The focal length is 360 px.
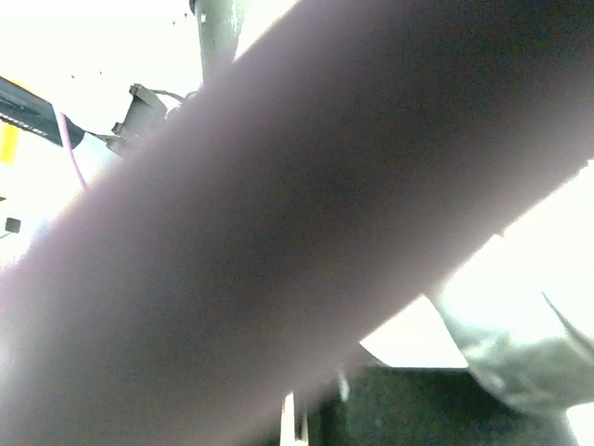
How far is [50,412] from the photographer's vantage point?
30mm

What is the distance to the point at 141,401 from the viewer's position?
0.099 feet

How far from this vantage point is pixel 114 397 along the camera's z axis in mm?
30

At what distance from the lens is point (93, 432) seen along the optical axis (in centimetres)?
2.9

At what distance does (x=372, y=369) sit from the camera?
3.3 centimetres

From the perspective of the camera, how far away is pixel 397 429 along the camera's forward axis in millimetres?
29

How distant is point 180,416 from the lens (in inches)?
1.16

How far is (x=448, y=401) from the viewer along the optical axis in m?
0.030

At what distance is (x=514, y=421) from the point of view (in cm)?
3.0
